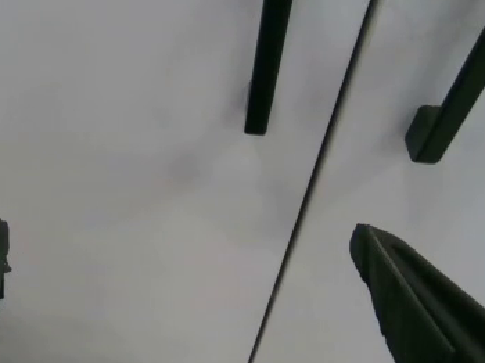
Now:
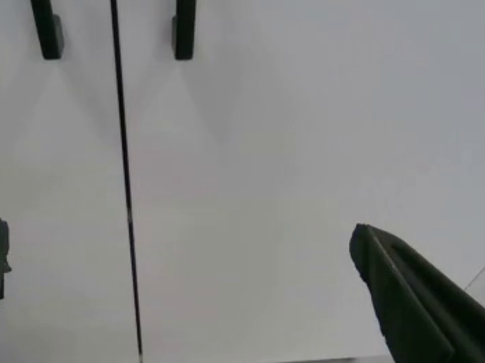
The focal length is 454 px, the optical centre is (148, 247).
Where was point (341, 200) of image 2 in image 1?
out of view
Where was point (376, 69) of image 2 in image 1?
out of view
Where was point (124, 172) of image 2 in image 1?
[286, 253]
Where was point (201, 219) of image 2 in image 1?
[356, 316]
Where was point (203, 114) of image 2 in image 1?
[407, 215]
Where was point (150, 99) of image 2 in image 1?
[350, 188]
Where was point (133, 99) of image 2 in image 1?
[330, 184]
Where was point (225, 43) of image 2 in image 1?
[472, 148]
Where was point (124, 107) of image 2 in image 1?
[314, 189]
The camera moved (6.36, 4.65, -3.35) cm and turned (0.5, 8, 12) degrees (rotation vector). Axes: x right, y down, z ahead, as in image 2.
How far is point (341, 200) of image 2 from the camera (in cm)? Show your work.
In image 1: out of view, so can't triangulate
Estimated depth ≈ 35.1 cm
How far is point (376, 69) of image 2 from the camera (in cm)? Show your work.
In image 1: out of view, so can't triangulate
Estimated depth ≈ 27.5 cm
